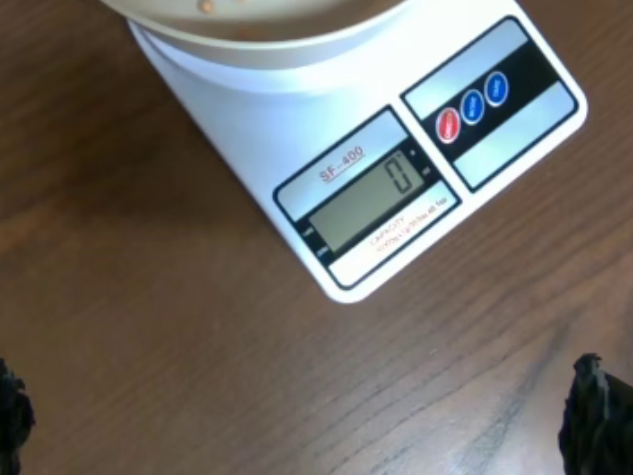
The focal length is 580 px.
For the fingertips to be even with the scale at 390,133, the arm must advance 7.0 inches.
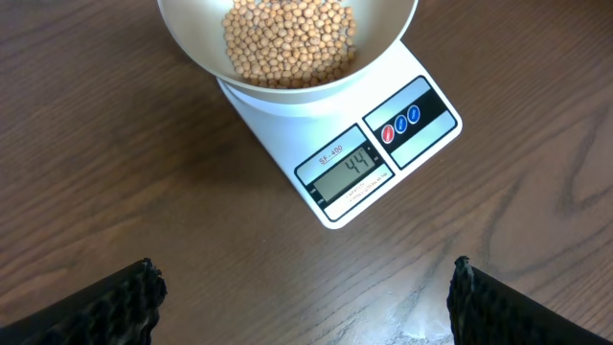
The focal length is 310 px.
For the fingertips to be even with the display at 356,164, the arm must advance 6.5 inches.
